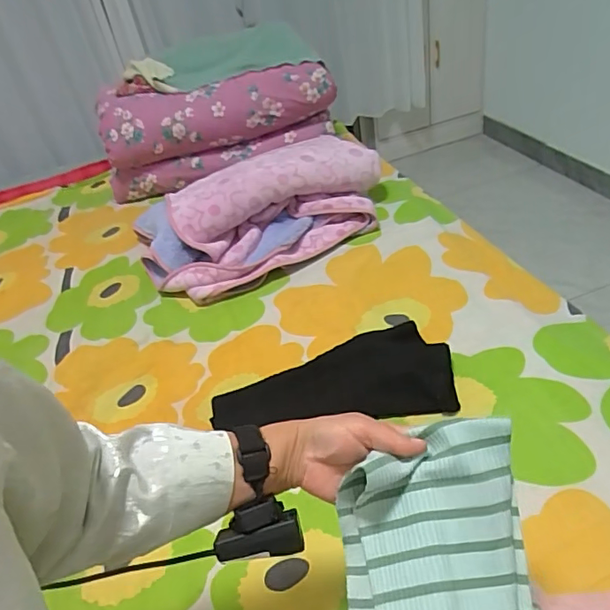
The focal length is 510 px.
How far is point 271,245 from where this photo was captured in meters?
1.040

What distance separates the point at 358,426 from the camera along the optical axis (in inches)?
17.04

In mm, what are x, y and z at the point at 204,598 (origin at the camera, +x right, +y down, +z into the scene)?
(-114, 335, 579)

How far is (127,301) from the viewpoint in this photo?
108.3 cm

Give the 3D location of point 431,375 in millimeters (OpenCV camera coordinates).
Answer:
(183, 102, 735)

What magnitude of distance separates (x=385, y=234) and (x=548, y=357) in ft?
1.476

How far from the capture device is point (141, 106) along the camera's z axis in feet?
4.348

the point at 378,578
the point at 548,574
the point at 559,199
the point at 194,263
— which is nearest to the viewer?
the point at 378,578

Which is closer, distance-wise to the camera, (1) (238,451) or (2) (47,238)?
(1) (238,451)

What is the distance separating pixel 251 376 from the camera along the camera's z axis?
2.670ft

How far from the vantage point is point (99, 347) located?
97.9cm

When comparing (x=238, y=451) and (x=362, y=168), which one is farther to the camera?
(x=362, y=168)

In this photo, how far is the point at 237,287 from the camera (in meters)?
1.025

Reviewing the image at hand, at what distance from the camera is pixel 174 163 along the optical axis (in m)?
1.383

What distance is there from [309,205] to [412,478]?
78.3cm

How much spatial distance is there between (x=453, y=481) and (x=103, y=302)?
2.942 ft

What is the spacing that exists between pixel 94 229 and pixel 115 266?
0.850 ft

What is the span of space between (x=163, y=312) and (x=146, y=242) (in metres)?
0.294

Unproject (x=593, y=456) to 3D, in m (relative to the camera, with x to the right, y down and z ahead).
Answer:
(0.358, 0.188, 0.631)

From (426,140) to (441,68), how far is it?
328 mm

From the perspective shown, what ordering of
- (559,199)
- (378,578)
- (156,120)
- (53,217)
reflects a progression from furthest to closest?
1. (559,199)
2. (53,217)
3. (156,120)
4. (378,578)

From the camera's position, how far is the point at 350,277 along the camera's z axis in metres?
1.007

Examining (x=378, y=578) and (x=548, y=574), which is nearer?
(x=378, y=578)
